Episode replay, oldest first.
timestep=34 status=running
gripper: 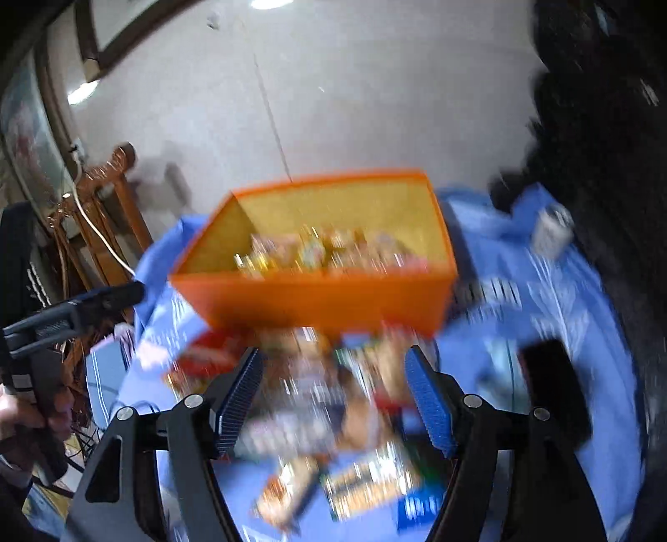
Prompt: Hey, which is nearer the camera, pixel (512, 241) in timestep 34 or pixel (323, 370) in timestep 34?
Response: pixel (323, 370) in timestep 34

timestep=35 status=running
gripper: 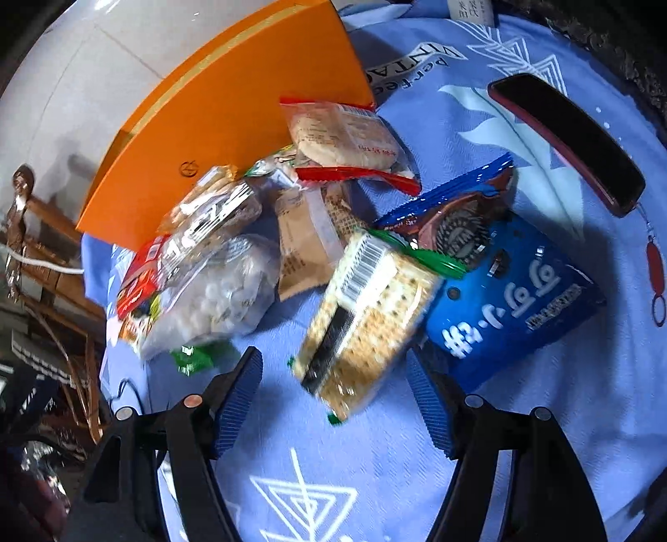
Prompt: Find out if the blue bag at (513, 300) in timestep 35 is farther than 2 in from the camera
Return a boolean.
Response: true

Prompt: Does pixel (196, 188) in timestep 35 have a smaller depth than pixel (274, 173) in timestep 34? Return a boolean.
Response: true

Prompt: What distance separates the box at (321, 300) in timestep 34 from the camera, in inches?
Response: 10.4 in

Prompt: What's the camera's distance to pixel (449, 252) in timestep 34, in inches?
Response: 9.1 in

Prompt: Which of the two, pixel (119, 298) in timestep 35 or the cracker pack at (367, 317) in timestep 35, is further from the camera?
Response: pixel (119, 298) in timestep 35

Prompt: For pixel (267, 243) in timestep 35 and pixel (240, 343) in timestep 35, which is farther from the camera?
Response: pixel (240, 343) in timestep 35

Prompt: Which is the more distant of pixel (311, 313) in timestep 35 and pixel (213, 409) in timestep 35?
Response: pixel (311, 313) in timestep 35

